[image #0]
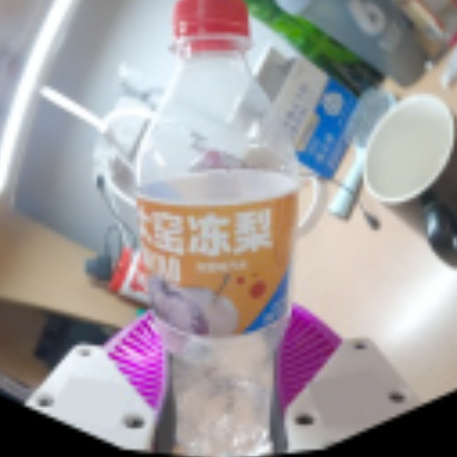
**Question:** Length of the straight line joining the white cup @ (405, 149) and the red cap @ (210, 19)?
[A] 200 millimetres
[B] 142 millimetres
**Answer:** A

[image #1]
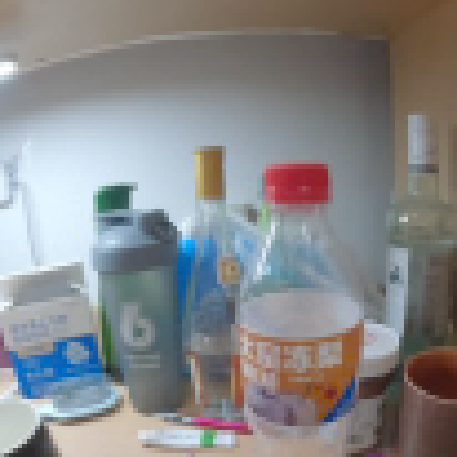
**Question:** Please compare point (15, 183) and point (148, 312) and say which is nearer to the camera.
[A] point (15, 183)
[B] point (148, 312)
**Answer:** B

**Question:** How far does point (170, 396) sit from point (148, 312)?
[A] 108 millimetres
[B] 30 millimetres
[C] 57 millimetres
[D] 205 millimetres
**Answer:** A

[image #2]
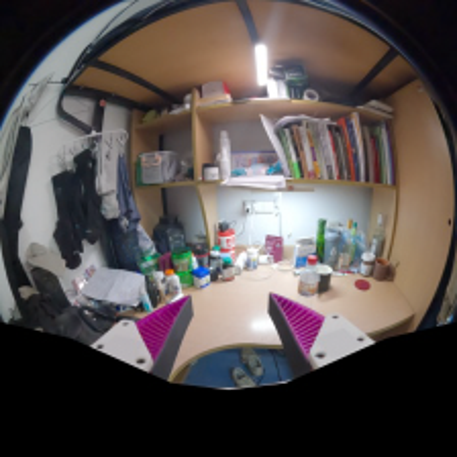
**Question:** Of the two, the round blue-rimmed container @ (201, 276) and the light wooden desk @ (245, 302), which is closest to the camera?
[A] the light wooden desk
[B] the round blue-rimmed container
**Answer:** A

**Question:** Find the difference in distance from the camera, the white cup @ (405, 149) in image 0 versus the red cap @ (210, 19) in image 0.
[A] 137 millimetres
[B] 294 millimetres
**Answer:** A

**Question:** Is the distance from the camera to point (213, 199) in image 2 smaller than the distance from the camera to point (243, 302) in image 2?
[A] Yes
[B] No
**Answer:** B

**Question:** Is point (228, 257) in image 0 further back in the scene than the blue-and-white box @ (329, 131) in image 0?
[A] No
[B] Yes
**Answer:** A

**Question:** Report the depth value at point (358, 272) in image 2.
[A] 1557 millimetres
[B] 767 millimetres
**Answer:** B

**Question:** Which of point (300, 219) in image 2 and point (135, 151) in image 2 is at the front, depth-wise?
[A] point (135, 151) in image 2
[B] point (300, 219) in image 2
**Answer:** A

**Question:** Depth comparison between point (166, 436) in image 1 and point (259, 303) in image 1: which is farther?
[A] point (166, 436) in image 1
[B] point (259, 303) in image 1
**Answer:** A

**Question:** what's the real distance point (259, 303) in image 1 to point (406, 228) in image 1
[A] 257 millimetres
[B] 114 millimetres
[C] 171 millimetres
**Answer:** A

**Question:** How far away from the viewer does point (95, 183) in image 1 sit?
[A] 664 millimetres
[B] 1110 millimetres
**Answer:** A

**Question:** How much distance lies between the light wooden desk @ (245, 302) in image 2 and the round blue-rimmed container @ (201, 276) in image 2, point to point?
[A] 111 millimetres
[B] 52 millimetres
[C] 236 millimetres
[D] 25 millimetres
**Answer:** C

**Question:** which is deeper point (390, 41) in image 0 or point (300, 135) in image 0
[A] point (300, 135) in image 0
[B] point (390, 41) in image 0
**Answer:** A

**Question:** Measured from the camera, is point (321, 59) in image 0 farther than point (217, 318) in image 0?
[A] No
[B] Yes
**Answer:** B

